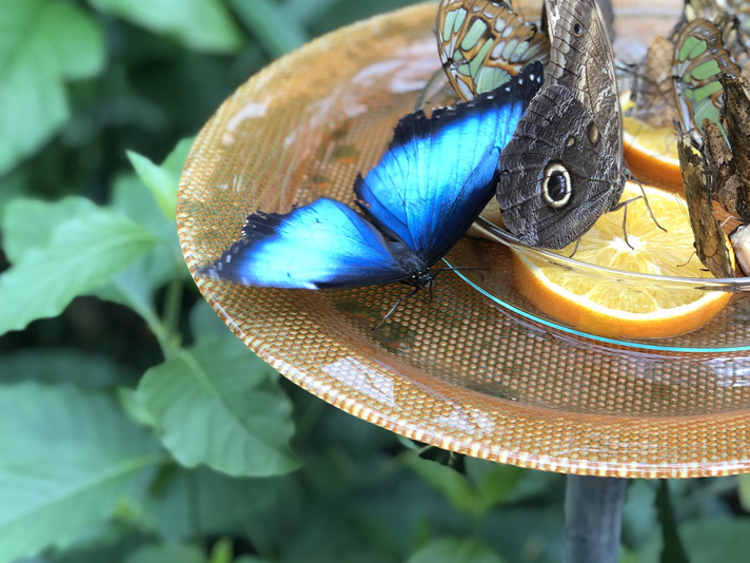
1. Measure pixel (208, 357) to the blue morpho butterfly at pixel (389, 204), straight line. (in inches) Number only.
4.7
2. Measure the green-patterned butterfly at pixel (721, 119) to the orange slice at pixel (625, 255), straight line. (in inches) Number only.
2.1
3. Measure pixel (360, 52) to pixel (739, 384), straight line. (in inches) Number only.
8.8
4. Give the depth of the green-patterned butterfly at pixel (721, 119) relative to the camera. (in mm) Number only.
532
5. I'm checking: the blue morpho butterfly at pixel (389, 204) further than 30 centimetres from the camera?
Yes.
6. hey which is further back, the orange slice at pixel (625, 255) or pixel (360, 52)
pixel (360, 52)
